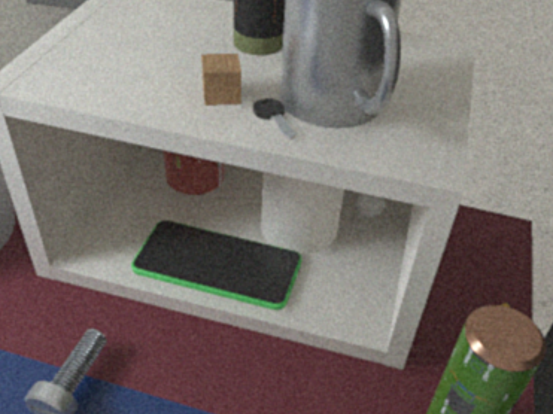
The bolt at (69,379) lies at roughly 47.9 centimetres from the camera.
The camera's distance to the phone at (218,264) comes out to 57.9 centimetres.
Judging by eye, the spot at pixel (187,34) is 53.8 centimetres from the camera.
For the spot at pixel (139,173) versus the spot at pixel (216,142), closer to the camera is the spot at pixel (216,142).
Going straight from the spot at pixel (228,18) to the phone at (218,264) covers 22.7 centimetres.
The Euclidean distance from the spot at pixel (164,301) to the spot at pixel (216,142) measures 20.1 centimetres.
